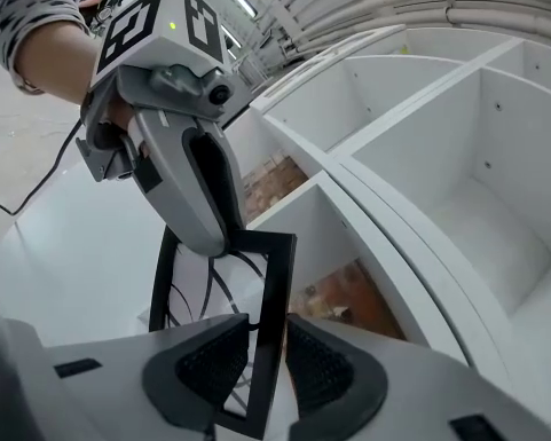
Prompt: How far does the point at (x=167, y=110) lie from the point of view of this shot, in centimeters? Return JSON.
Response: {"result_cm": 9}

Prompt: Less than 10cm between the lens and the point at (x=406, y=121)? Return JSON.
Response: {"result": false}

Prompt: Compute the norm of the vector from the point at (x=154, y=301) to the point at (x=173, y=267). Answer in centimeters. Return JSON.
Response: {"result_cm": 4}

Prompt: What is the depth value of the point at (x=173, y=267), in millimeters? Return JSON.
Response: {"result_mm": 132}

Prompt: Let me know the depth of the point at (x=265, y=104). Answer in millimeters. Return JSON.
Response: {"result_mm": 487}

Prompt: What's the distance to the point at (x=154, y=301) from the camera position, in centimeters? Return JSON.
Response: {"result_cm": 12}

